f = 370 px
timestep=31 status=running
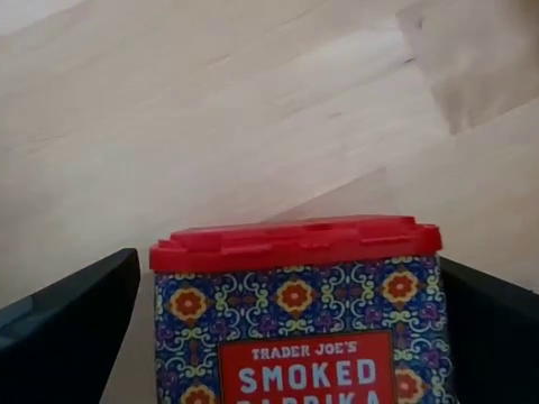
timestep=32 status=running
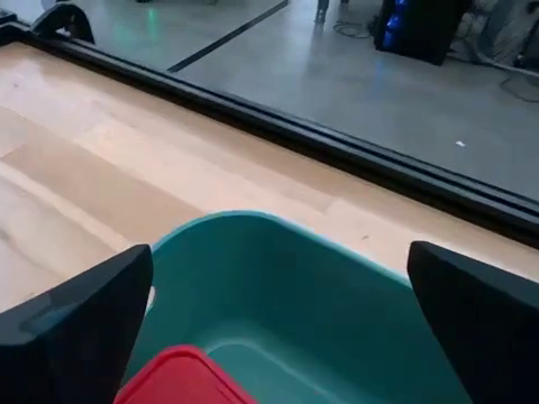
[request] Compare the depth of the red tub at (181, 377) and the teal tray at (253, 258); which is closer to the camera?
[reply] I'd say the red tub.
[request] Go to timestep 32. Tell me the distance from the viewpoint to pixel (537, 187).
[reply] Roughly 176.6 cm.
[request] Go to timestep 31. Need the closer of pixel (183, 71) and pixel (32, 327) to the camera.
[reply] It's pixel (32, 327).
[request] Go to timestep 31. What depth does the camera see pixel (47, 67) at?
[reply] Estimated at 12.1 cm.
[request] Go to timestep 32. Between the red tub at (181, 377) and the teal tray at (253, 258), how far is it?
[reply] 7.4 cm or so.
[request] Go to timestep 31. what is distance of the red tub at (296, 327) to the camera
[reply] The red tub at (296, 327) sits about 7.9 cm away.
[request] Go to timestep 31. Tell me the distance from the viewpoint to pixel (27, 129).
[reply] The depth is 12.0 cm.
